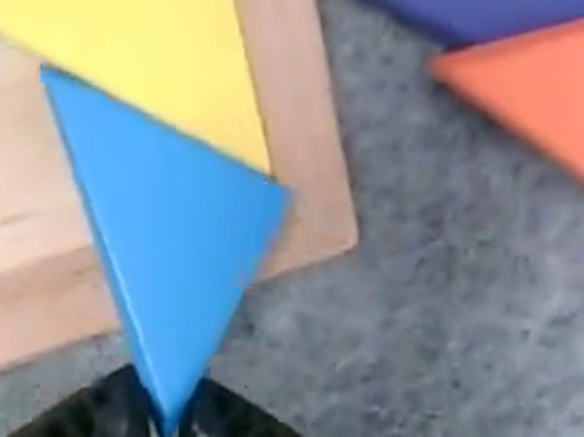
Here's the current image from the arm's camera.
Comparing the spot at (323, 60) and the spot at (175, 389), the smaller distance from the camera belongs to the spot at (175, 389).
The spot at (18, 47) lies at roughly 5 inches from the camera.
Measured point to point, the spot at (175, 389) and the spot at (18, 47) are 2 inches apart.
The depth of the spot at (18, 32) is 5 inches.
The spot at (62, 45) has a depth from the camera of 5 inches.
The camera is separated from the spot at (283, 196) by 6 inches.
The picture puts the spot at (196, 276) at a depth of 5 inches.
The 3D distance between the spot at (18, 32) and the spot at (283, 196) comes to 2 inches.
